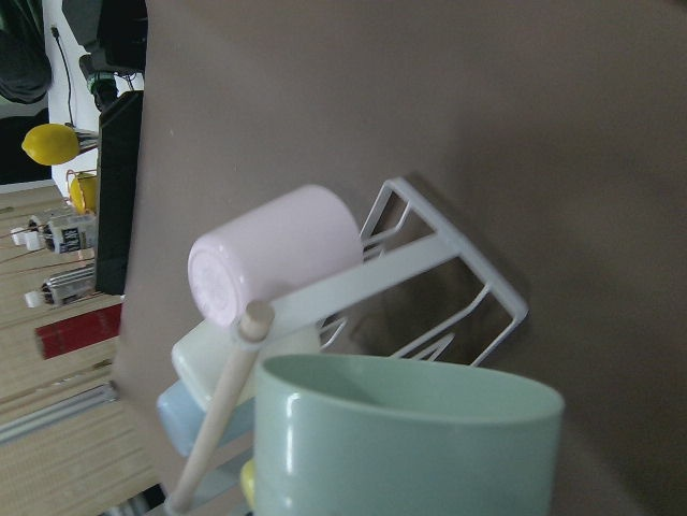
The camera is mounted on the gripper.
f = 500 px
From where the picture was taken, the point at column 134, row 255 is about 75.0 cm away.
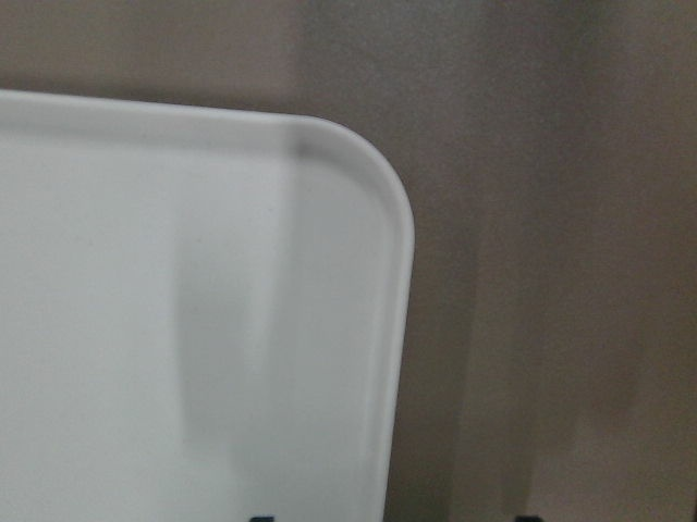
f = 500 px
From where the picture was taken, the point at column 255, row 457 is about 16.1 cm away.
